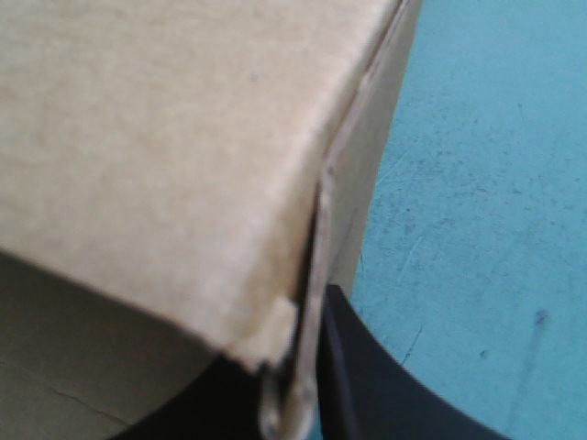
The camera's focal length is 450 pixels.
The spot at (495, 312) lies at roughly 241mm from the camera.
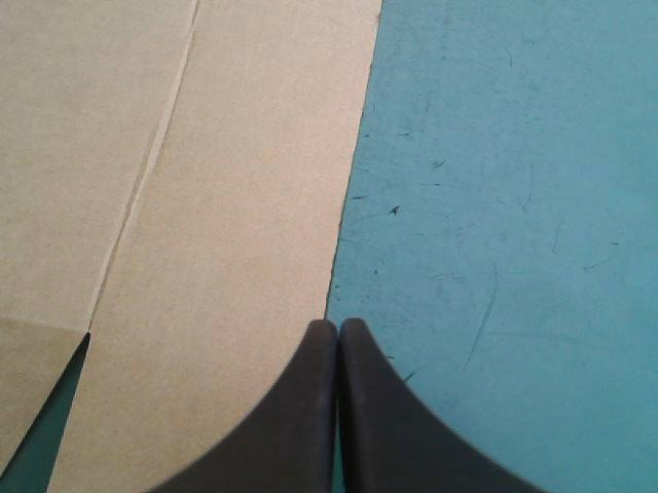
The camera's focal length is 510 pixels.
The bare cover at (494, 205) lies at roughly 247mm from the camera.
